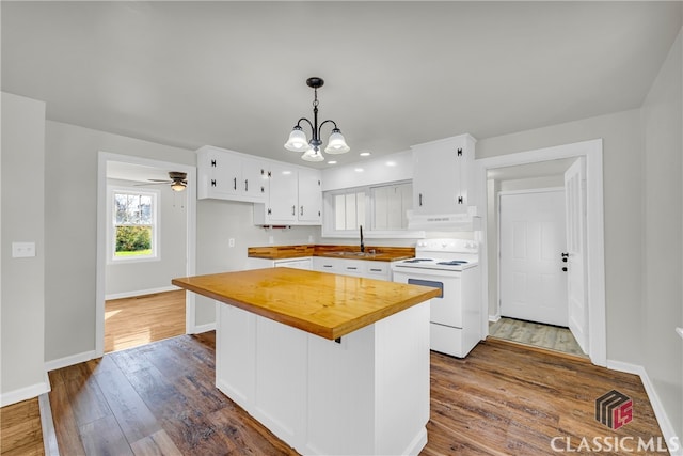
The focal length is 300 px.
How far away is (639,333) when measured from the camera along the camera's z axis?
2537 mm

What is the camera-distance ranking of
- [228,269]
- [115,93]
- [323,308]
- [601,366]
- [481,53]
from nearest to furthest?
[323,308] → [481,53] → [115,93] → [601,366] → [228,269]

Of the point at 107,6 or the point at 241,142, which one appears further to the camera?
the point at 241,142

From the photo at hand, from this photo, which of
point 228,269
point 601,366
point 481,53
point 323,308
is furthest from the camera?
point 228,269

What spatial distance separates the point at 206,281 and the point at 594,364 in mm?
3435

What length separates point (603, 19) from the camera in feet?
4.83

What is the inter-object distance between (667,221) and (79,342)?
16.0ft

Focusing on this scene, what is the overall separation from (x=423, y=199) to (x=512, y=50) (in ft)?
6.27

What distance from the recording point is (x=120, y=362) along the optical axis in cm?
287

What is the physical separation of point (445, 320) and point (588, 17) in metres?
2.50

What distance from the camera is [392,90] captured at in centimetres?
218

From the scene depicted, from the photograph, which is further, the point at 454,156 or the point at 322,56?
the point at 454,156

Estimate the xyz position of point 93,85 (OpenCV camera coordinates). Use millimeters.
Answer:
(-1756, -1004, 2109)

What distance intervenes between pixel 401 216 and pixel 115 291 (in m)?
5.28

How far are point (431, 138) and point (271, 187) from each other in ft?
7.36

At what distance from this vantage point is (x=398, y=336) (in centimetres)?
153

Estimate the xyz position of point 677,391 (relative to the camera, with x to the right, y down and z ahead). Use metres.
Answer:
(1.90, 0.92, 1.69)

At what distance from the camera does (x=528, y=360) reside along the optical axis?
9.43 feet

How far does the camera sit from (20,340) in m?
2.26

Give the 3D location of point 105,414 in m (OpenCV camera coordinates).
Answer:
(-1.62, 1.28, 2.04)

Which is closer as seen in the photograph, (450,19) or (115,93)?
(450,19)

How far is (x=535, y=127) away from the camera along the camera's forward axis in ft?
9.78

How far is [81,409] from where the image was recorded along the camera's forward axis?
211 centimetres
